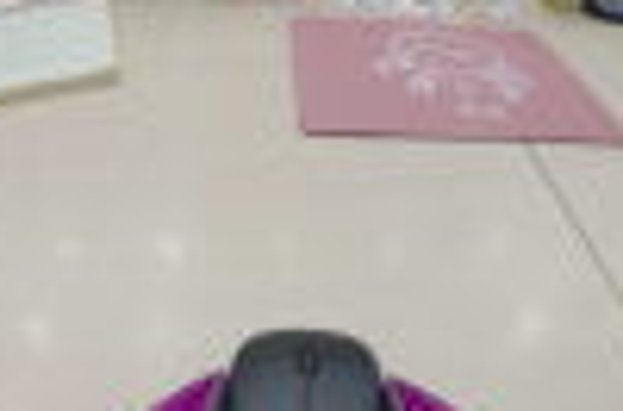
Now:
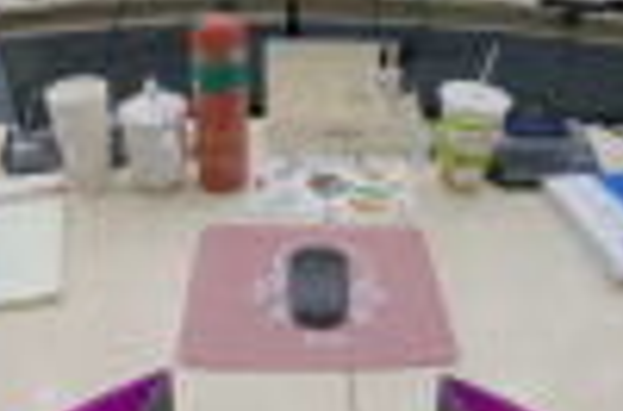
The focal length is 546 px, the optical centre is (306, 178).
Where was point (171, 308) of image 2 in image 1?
[274, 82]
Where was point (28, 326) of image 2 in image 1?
[71, 110]
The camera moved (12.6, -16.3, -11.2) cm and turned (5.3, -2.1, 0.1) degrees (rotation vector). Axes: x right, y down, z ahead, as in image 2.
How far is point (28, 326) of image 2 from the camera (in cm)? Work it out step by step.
Match in image 1: (71, 110)
Lens distortion: too large to triangulate
Depth by eye: about 48.3 cm
